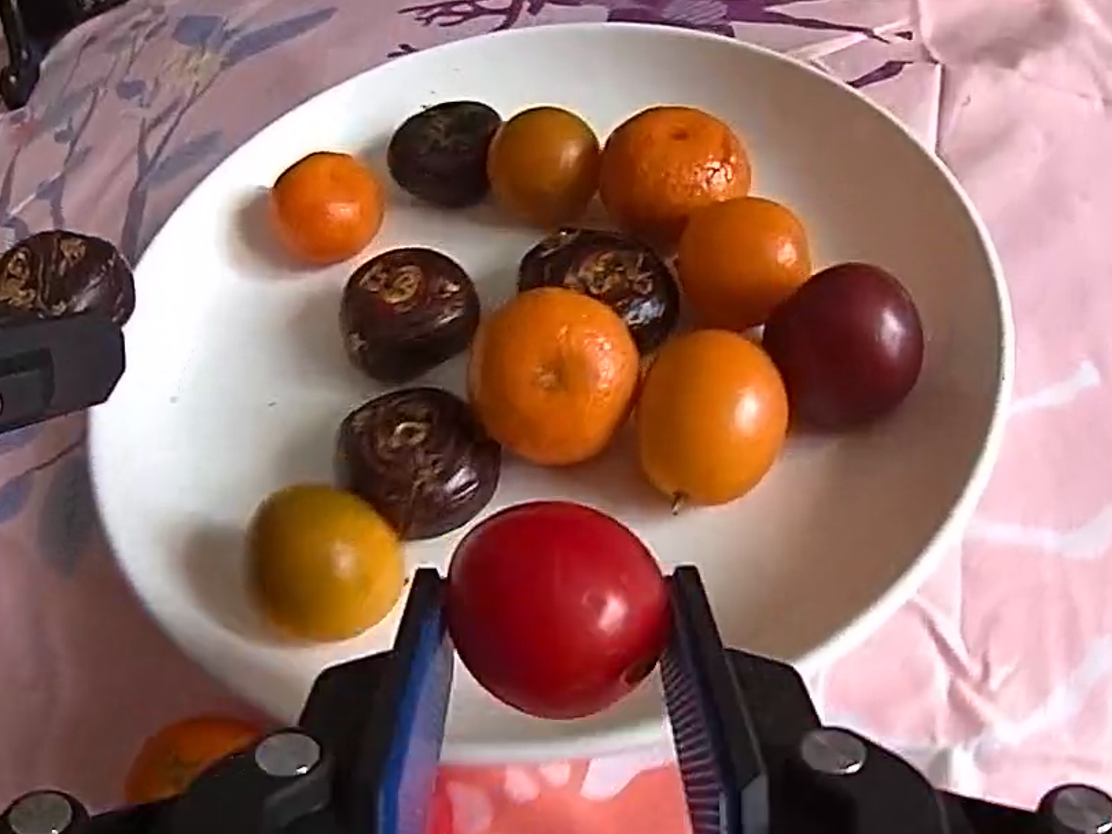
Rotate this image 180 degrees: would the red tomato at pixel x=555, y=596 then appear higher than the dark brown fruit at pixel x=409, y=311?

yes

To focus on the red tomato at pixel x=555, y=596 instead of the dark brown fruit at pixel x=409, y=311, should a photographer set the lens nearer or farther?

nearer

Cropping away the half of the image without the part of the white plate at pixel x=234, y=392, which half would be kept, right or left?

left

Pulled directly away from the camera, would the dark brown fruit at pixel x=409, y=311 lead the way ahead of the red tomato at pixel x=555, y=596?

yes

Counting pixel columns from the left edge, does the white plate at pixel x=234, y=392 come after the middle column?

no

